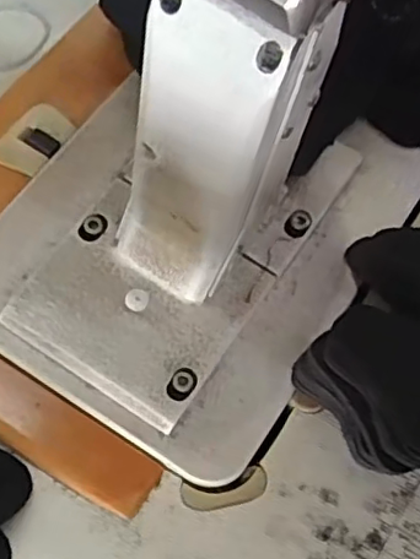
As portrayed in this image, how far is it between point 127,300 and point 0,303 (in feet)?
0.205

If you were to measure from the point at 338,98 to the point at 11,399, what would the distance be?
249mm

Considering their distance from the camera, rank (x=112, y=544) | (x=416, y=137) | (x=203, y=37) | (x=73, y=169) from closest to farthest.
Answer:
(x=203, y=37) < (x=112, y=544) < (x=73, y=169) < (x=416, y=137)

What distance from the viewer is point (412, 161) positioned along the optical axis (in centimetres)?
43.4

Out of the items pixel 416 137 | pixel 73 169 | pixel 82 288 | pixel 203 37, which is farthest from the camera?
pixel 416 137

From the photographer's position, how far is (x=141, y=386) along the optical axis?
0.332 meters

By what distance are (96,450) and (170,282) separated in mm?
91

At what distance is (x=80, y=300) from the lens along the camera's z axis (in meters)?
0.349

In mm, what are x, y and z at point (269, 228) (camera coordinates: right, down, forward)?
(31, -25, 384)

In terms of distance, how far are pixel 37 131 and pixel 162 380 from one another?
0.164 meters

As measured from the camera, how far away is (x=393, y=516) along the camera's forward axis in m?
0.320

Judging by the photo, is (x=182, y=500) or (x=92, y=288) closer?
(x=182, y=500)

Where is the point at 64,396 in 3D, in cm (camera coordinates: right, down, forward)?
(-7.1, 5.7, 33.6)

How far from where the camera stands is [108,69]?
16.85 inches

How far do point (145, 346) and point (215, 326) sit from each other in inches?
1.45

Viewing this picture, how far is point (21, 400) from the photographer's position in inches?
13.02

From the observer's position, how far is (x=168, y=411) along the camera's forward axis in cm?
32.9

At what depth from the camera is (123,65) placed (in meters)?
0.431

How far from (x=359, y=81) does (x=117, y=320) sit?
0.205 metres

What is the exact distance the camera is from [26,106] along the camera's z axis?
424 mm

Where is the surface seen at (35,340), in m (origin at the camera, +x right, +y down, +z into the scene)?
(-0.084, 0.030, 0.338)

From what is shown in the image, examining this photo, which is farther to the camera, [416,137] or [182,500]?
[416,137]

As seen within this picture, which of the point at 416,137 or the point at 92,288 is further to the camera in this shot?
the point at 416,137
